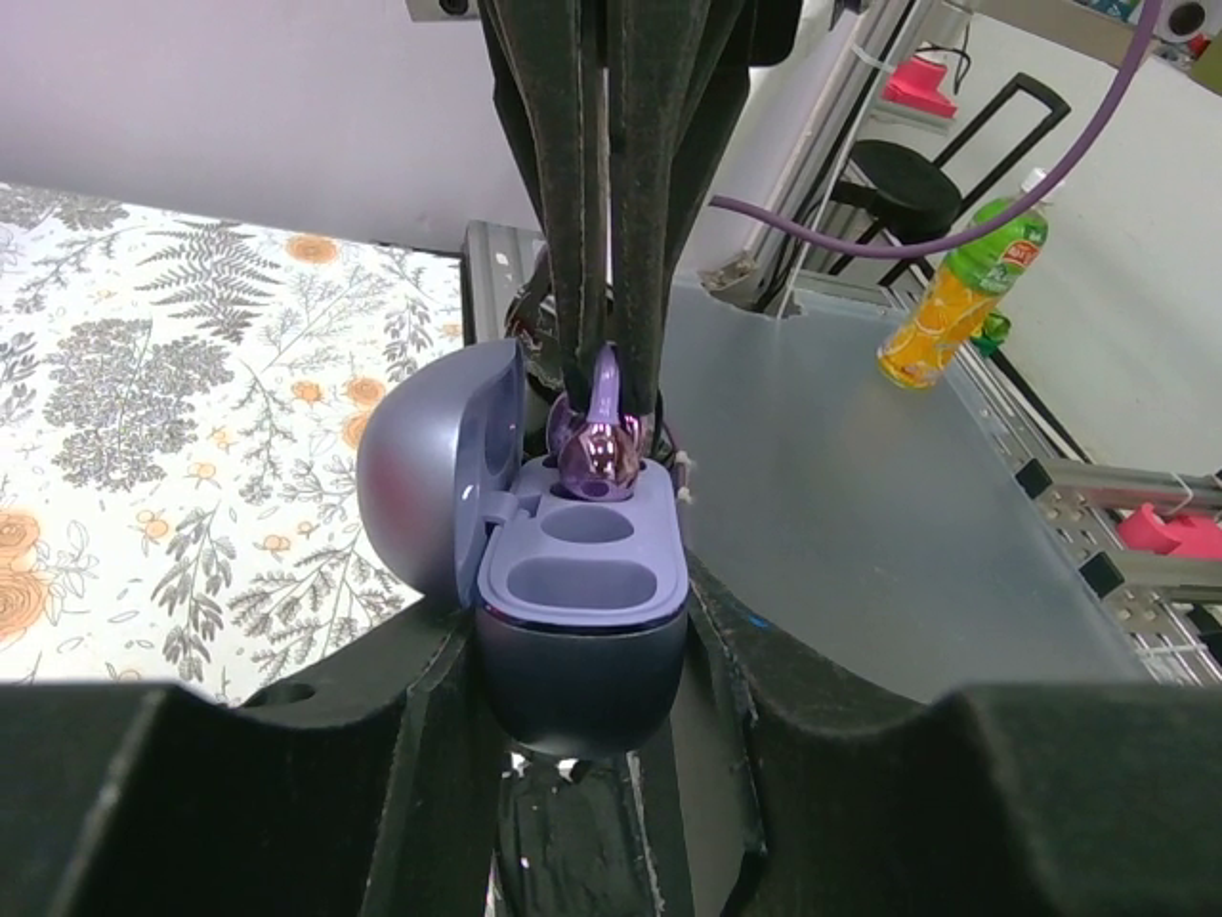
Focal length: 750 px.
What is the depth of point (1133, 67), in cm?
34.8
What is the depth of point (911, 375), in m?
0.73
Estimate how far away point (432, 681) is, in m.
0.08
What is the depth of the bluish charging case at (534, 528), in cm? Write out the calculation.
Real span ≈ 5.6 cm
Edge pixels: (419, 370), (667, 712)
Span in the image = √((667 − 419)² + (712 − 370)²) = 422 px
Distance from the camera = focal length × real span ÷ span in the image = 750 × 5.6 ÷ 422 = 10.0 cm
